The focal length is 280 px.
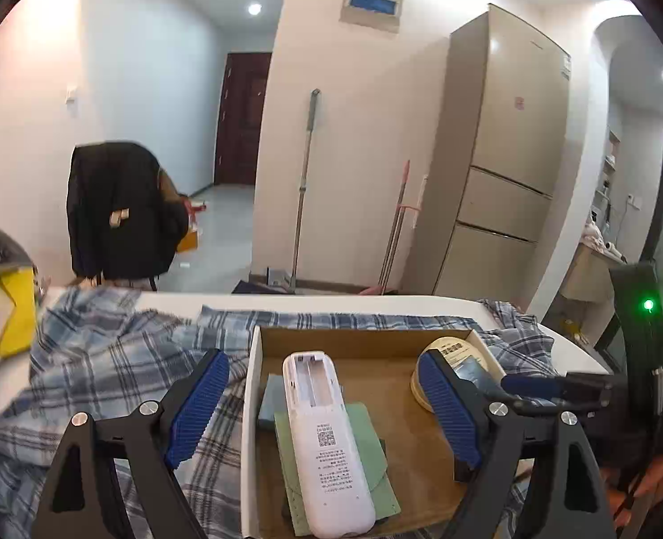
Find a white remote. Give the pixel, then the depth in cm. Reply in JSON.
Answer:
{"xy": [324, 444], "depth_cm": 14.5}

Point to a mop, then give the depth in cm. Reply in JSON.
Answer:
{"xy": [304, 185], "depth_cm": 142.4}

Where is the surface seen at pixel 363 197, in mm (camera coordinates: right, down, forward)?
(177, -400, 1488)

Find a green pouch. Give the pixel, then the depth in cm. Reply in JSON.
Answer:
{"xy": [369, 458], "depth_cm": 15.5}

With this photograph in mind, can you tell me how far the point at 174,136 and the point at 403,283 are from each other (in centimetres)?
275.1

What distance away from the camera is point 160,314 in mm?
264

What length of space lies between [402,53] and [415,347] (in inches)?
60.73

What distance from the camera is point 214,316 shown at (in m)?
0.291

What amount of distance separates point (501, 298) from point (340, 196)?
1.044 m

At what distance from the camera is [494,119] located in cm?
85.5

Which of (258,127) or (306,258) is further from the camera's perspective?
(258,127)

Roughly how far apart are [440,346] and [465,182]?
1003mm

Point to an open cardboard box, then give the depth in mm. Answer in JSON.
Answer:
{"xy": [253, 404], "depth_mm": 176}

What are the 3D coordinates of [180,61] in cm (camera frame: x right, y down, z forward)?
(-156.5, -220.9, 193.0)

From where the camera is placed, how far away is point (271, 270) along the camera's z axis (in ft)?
5.473

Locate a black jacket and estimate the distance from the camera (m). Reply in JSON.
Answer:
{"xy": [119, 208], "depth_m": 0.933}

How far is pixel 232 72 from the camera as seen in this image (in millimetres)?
3162

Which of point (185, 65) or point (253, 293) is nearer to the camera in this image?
point (253, 293)

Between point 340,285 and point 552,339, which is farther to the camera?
point 340,285

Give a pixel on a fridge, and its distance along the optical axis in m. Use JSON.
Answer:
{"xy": [503, 154], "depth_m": 0.921}

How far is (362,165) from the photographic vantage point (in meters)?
1.410

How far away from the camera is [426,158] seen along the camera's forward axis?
1.395 m

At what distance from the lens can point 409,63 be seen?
1.144m
